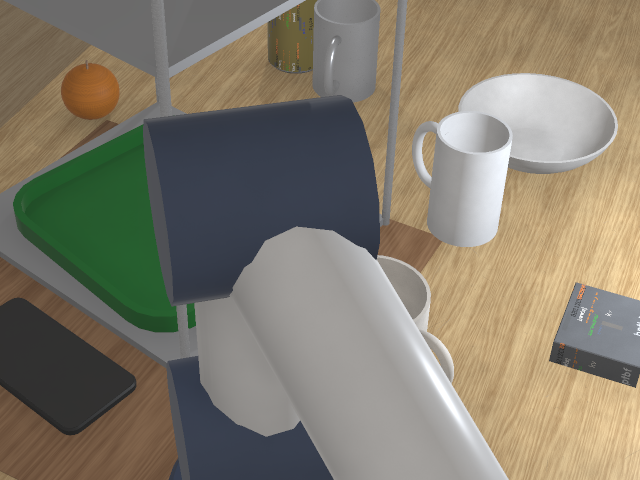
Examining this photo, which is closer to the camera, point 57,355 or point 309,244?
point 309,244

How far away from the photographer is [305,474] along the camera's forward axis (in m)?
0.745

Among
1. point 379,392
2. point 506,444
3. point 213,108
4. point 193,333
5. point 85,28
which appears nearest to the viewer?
point 379,392

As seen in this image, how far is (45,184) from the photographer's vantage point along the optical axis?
1117 millimetres

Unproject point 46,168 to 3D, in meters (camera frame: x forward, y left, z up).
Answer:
(1.157, 0.280, 0.073)

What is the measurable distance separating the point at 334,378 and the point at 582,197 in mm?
620

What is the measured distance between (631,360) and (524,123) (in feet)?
1.241

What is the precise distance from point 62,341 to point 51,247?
0.108 meters

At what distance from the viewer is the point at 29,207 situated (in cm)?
110.4

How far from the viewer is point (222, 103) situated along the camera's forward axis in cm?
127.0

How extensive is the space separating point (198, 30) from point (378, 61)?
0.578 m

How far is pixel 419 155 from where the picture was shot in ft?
3.660

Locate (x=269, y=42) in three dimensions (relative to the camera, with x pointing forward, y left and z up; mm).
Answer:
(1312, 59, 229)

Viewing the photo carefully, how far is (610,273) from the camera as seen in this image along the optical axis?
106.7cm

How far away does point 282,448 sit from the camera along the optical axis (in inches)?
28.87

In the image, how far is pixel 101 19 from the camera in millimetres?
801

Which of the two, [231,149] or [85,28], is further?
[85,28]
